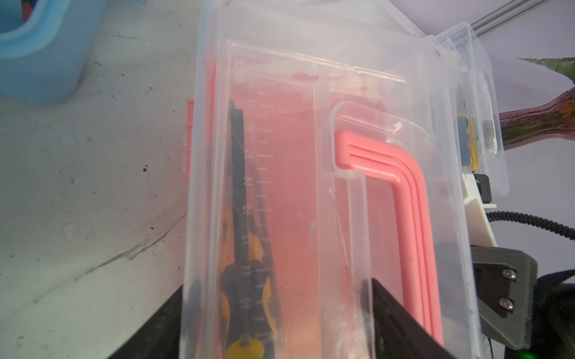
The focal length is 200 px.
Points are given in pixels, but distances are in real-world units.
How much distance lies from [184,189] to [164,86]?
0.087m

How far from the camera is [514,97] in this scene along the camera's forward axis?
0.524 m

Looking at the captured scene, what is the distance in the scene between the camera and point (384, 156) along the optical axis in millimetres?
99

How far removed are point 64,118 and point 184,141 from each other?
7.7 centimetres

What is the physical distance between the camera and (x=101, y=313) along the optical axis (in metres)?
0.140

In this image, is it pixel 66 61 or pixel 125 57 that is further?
pixel 125 57

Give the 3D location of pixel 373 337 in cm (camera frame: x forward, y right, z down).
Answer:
(8.5, 3.8, 6.3)

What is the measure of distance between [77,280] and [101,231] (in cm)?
3.1

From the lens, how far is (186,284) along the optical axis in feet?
0.257

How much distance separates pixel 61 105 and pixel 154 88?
6.0cm

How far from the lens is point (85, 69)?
0.491ft

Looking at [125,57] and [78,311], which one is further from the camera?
[125,57]

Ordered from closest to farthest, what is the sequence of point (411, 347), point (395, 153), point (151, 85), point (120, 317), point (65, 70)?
point (411, 347) < point (395, 153) < point (65, 70) < point (120, 317) < point (151, 85)

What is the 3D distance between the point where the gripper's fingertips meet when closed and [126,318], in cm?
13.4

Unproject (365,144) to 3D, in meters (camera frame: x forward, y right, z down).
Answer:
(0.097, 0.039, -0.014)

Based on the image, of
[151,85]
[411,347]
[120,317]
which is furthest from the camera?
[151,85]

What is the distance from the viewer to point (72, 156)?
0.461 ft

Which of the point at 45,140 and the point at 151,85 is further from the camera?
the point at 151,85

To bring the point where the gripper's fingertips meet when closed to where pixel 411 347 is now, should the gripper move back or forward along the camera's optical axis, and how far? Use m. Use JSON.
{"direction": "back", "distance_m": 0.034}

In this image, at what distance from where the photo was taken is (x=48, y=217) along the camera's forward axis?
5.16 inches

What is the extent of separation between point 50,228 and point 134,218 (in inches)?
1.74

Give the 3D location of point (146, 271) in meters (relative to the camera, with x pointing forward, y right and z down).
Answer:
(0.156, -0.106, 0.069)

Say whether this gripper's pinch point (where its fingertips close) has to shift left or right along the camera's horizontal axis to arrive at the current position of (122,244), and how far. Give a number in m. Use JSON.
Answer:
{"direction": "left", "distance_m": 0.120}

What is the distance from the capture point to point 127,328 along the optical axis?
14.6 cm

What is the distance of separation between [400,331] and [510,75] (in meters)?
0.788

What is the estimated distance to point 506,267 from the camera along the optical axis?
0.162 meters

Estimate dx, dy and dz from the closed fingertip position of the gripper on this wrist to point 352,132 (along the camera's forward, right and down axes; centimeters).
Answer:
(0.3, 3.3, -7.1)
